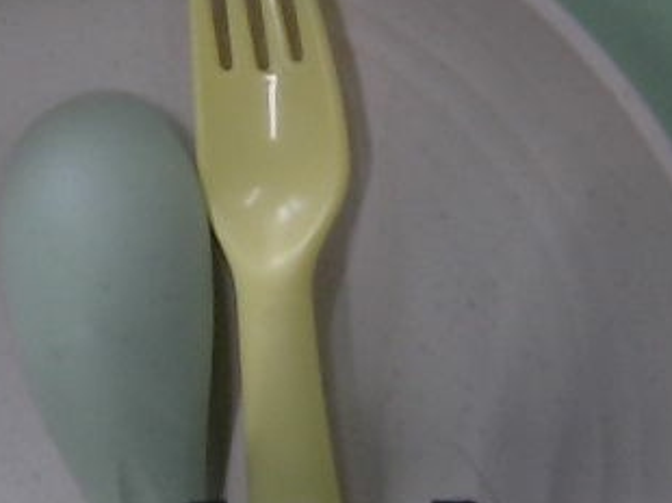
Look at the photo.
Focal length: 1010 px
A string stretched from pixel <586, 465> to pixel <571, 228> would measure 3.8 centimeters.
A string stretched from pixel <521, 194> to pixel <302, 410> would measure 4.9 centimeters.
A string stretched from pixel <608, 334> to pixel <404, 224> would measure 3.6 centimeters.
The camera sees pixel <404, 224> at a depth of 16.6 centimeters.
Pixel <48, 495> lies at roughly 17.3 centimeters from the camera.
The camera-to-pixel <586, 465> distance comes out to 16.4 centimeters.
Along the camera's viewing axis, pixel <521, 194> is 16.1 centimeters out.
